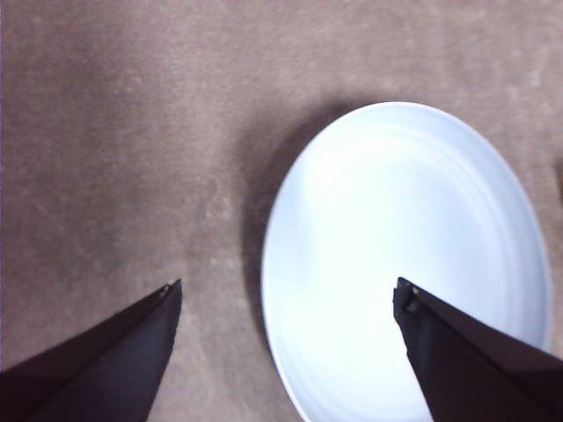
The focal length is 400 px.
### From this vantage point, how far off is the plate @ [399, 264]? Tell me briefly. Write "null" for anything that's not in the picture.
Relative to the camera, the plate @ [399, 264] sits at a depth of 23.9 cm.

### Where along the depth axis is the spot at pixel [342, 323], counting from the camera? Tell me briefly.
Measured from the camera, the spot at pixel [342, 323] is 21.7 cm away.

